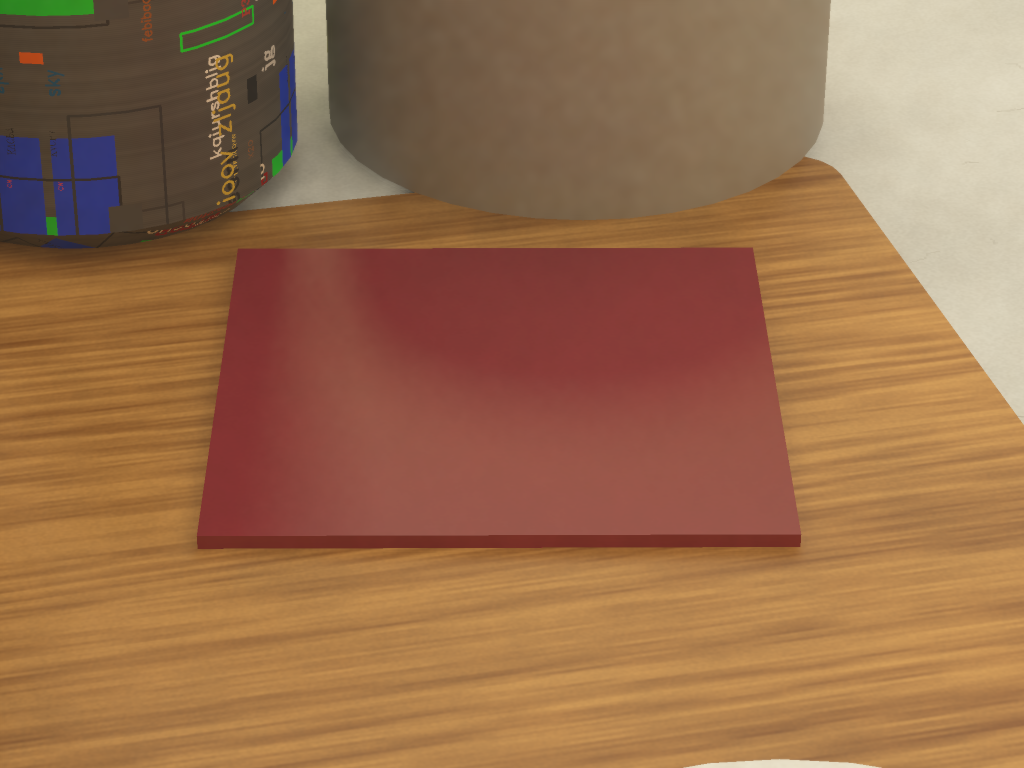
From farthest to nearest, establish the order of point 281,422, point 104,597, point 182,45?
point 182,45 → point 281,422 → point 104,597

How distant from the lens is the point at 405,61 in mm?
563

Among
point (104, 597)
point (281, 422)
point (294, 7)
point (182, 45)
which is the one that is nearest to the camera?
point (104, 597)

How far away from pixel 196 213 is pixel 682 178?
92 millimetres

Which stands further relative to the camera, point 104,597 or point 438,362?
point 438,362

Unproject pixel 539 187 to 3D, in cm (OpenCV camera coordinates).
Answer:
(0.5, -3.7, 56.3)

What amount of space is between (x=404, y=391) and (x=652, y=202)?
82 mm

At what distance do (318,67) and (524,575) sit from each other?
0.633ft

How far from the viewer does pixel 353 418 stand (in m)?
0.499

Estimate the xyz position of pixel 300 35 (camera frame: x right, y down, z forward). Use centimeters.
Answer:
(-4.5, -7.5, 64.0)

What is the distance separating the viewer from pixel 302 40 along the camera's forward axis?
25.11 inches

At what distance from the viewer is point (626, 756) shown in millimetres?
425

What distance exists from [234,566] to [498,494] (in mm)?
45

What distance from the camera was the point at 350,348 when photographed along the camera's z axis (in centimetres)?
51.9

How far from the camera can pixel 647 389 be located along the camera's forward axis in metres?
0.508

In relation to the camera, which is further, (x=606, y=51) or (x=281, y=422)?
(x=606, y=51)

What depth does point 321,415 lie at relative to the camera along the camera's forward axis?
0.500 meters

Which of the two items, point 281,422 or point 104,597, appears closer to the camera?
point 104,597

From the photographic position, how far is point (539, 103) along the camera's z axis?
0.554 meters

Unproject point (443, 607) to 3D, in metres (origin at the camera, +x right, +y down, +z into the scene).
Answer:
(-0.010, 0.034, 0.457)

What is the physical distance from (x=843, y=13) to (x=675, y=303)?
14.2 centimetres

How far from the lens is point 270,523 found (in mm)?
472

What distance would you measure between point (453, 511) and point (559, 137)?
10.7 centimetres
